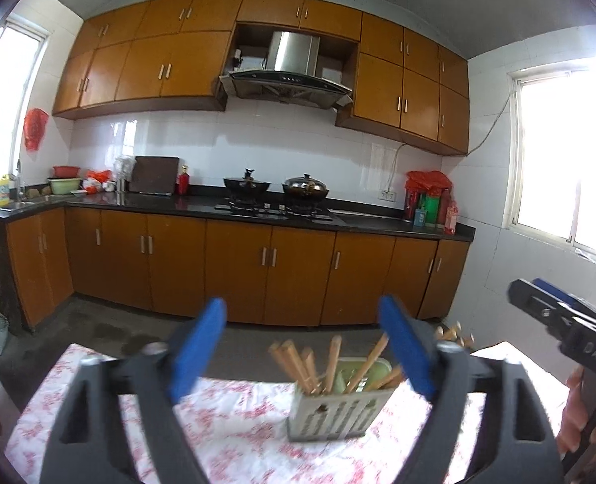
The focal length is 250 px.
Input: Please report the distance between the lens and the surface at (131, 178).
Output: 1.59 meters.
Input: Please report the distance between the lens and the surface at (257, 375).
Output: 1.16 meters.
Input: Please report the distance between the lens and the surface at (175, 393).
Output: 0.06 meters.
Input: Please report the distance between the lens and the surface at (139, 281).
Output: 1.33 meters.
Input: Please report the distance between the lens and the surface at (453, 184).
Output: 1.85 meters.
